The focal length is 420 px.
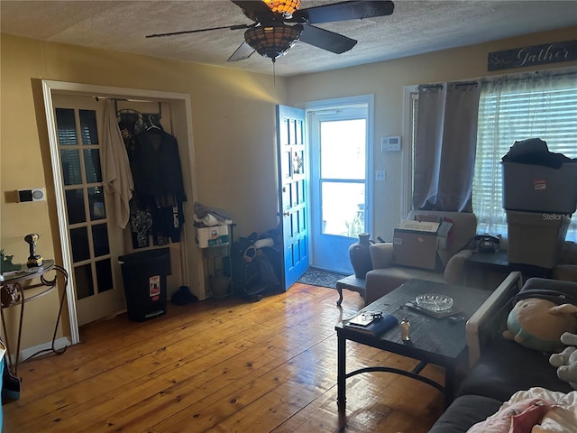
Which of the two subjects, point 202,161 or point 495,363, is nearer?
point 495,363

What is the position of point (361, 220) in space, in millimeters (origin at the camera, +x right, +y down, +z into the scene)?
(846, 47, 4836)

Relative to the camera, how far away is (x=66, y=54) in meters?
3.14

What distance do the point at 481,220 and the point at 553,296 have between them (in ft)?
5.29

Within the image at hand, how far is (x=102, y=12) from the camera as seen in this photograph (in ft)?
8.01

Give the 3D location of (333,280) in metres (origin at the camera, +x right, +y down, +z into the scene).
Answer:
(0.50, 0.73, 4.74)

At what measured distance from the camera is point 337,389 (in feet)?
8.32

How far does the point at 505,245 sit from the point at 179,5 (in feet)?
10.00

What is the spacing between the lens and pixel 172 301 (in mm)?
4223

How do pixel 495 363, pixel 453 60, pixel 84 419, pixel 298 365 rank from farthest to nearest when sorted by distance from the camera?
pixel 453 60
pixel 298 365
pixel 84 419
pixel 495 363

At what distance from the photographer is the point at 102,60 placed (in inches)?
132

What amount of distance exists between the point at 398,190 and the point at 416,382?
2060mm

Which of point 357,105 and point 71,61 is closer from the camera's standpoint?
point 71,61

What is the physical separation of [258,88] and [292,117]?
0.56 meters

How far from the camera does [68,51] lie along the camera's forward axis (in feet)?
10.3

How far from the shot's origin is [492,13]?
2725 mm

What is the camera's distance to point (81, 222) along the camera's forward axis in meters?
3.64

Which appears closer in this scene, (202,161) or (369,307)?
(369,307)

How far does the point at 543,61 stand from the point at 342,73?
1.88m

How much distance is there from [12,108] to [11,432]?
2054 mm

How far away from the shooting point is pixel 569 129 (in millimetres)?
3246

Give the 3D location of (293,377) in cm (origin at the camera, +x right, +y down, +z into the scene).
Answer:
(3, 106, 278)

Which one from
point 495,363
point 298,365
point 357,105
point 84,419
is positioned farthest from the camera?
point 357,105
